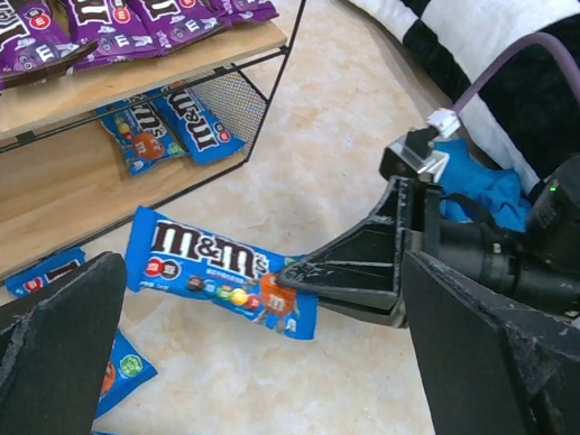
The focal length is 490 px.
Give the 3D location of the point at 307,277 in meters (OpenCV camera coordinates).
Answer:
(0.012, 0.041, 0.334)

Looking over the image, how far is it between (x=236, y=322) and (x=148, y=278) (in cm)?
15.5

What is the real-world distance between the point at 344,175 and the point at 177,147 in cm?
20.0

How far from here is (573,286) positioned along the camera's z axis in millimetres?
328

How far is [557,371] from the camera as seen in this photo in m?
0.074

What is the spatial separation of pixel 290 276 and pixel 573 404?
265mm

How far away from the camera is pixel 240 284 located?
318 millimetres

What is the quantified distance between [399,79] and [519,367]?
67.2cm

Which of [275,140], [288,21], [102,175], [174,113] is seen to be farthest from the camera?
[288,21]

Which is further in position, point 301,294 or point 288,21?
point 288,21

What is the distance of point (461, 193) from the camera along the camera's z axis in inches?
22.77

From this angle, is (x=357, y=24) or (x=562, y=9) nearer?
(x=562, y=9)

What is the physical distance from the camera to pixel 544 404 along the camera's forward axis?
0.078m

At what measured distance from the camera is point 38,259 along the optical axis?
1.293 feet

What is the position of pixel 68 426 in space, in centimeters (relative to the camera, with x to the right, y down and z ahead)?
(-4.9, 4.6, 10.6)

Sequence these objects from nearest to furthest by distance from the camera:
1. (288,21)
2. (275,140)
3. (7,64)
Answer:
1. (7,64)
2. (275,140)
3. (288,21)

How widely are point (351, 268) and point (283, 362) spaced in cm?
13.6

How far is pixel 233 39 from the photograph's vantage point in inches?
14.59

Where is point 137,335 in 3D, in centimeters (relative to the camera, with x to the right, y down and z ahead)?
(-12.7, 9.8, 39.8)

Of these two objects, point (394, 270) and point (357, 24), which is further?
point (357, 24)

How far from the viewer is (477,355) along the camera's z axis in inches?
3.97

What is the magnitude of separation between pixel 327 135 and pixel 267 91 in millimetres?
93

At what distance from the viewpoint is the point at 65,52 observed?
10.80 inches
